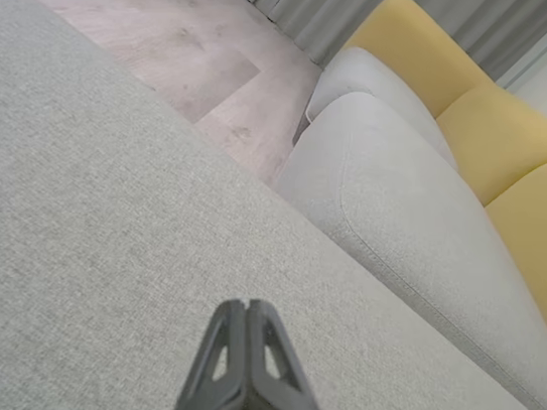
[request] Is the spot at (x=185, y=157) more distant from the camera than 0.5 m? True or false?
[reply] False.
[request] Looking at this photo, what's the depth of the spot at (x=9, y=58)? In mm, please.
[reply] 286 mm.
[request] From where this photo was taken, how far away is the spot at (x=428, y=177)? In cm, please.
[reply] 105.0 cm.
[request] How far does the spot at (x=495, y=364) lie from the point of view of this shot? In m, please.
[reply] 0.637 m.
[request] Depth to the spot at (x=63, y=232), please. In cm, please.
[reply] 20.4 cm.
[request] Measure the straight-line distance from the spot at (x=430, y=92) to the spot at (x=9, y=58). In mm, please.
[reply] 2678 mm.
